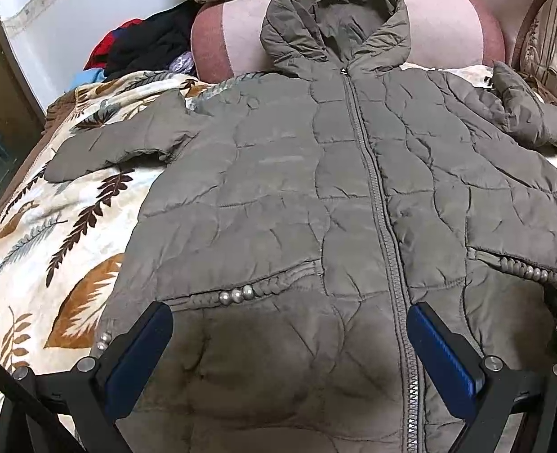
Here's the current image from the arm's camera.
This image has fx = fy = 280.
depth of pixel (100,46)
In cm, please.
Approx. 62.1 centimeters
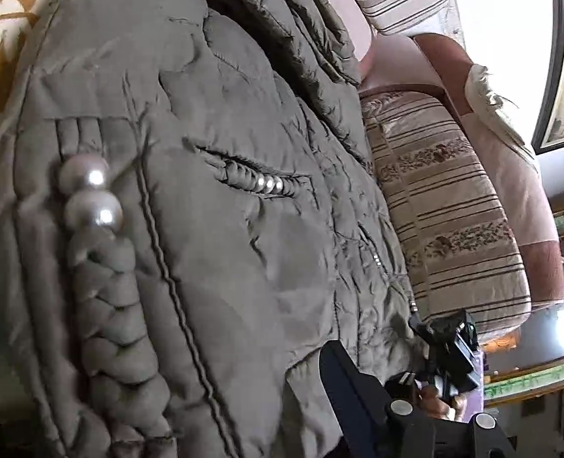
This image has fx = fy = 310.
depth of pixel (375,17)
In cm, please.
Approx. 70.5 centimeters
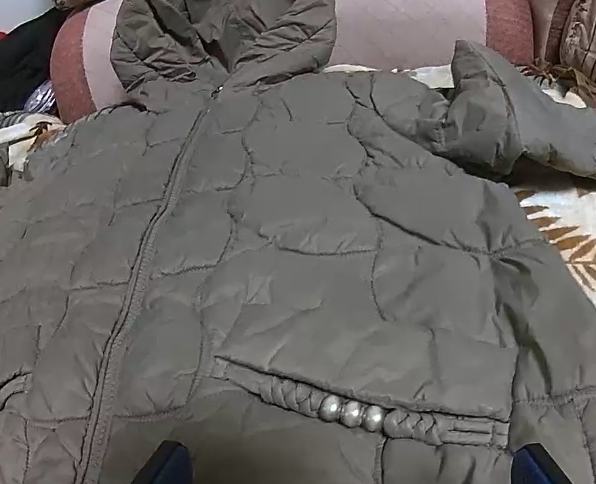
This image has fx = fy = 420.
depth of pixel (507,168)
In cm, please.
Approx. 28.3 centimeters
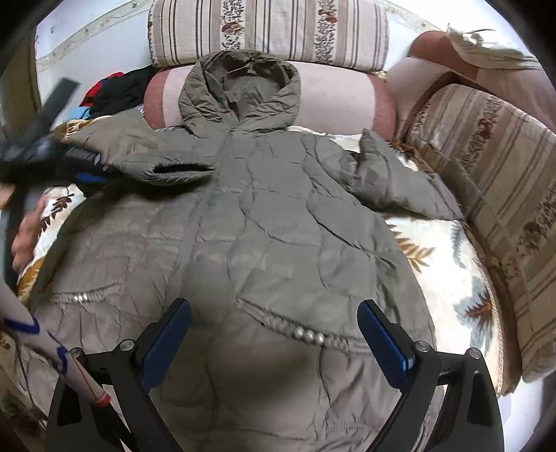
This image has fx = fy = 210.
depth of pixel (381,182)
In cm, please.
Approx. 27.1 centimeters
